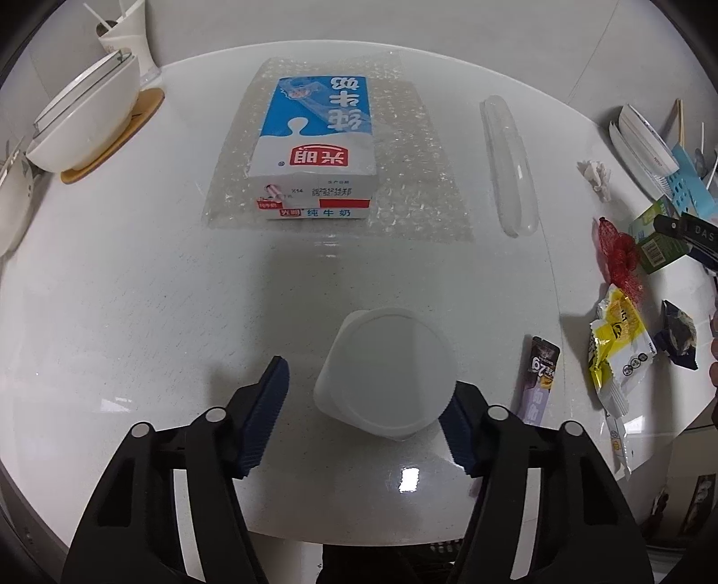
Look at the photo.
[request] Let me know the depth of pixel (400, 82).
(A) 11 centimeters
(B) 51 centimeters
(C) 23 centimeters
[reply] C
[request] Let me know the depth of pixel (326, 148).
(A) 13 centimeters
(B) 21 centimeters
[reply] A
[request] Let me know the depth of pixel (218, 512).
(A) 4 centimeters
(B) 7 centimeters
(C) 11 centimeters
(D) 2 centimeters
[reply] A
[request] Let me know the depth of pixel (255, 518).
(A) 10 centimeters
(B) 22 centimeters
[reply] A
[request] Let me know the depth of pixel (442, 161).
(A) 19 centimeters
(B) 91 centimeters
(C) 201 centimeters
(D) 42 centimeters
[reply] A
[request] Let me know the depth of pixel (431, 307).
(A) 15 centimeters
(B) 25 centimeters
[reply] A
